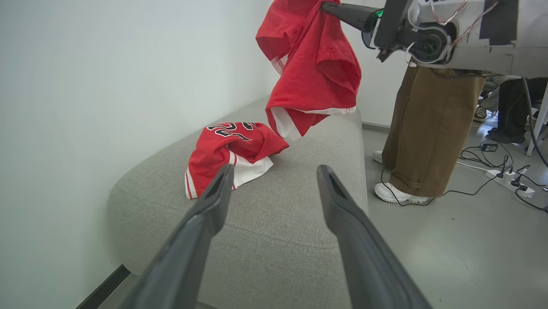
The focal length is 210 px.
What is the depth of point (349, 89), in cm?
32.4
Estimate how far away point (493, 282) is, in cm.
62.0
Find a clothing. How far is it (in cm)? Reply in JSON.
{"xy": [238, 144], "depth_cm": 38.2}
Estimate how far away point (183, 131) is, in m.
0.68
